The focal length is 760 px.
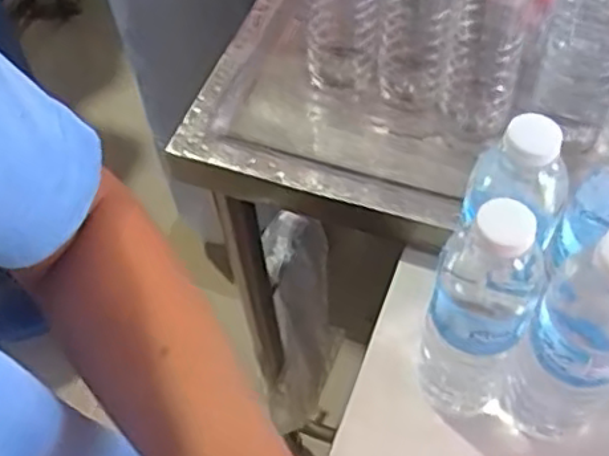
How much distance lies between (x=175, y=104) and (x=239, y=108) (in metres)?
0.536

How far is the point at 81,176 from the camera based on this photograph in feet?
1.169

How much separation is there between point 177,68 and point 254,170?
0.566m

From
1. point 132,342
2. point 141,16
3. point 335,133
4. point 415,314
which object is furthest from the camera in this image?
point 141,16

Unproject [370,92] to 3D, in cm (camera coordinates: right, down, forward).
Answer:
(6.0, -12.3, 67.6)

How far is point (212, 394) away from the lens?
300 millimetres

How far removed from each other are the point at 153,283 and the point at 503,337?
0.209 meters

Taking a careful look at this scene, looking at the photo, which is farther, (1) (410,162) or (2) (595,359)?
(1) (410,162)

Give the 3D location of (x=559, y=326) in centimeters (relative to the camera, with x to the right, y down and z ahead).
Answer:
(14.5, 5.6, 42.9)

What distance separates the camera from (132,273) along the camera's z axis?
34.5 cm

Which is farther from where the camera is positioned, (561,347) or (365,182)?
(365,182)

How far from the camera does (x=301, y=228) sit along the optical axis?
37.53 inches

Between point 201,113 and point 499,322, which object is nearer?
point 499,322

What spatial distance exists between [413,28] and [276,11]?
0.176 metres

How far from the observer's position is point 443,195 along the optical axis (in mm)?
610

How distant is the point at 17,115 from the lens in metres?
0.318

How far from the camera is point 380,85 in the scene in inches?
26.45

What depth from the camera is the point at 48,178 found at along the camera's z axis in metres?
0.336

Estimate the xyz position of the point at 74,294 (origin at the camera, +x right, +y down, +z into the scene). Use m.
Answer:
(-0.107, 0.031, 0.364)

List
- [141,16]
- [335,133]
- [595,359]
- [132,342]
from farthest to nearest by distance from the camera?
[141,16] > [335,133] > [595,359] > [132,342]

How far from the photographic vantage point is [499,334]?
43.4cm

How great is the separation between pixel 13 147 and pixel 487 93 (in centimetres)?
44.1

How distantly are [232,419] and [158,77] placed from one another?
936 mm
